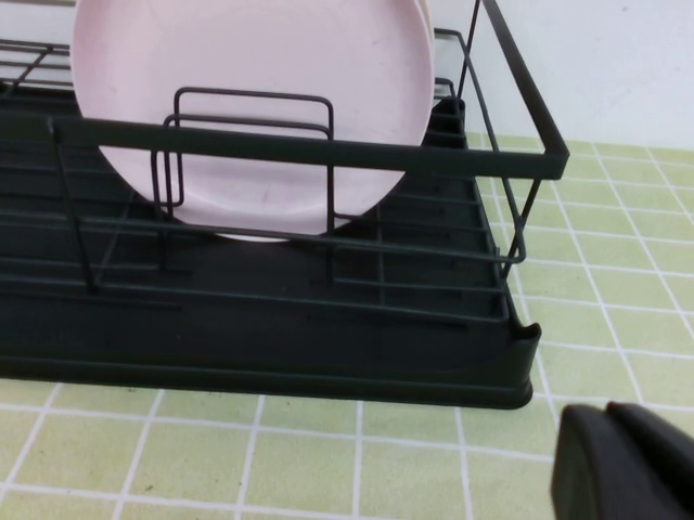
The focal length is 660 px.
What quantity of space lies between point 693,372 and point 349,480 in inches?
7.77

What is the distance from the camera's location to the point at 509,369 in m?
0.309

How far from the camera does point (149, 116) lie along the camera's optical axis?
37.2 centimetres

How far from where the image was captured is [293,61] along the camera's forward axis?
37.4 cm

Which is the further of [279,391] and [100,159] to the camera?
[100,159]

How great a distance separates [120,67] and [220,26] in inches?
2.29

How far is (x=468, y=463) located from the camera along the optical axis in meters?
0.291

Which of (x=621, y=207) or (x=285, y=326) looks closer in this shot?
(x=285, y=326)

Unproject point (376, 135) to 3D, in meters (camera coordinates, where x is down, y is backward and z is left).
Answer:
(-0.081, -0.385, -0.019)

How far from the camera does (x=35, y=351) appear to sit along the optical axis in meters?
0.303

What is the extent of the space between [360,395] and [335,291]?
0.216 ft

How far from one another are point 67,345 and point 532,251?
0.274 metres

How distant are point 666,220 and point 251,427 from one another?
13.00 inches

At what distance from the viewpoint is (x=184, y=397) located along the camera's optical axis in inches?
11.92

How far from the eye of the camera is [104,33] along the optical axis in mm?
346

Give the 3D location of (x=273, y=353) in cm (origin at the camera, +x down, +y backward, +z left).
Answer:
(3.9, -32.0, 3.5)

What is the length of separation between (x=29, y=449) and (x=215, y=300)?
0.356ft

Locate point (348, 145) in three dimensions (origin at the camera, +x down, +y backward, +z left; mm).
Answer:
(-50, -255, -1)

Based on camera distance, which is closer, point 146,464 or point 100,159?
point 146,464

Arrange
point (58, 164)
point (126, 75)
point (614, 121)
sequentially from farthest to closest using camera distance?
point (614, 121)
point (126, 75)
point (58, 164)

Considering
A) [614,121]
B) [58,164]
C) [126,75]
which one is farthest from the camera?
[614,121]

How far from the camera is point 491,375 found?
0.310 m

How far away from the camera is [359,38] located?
0.367m
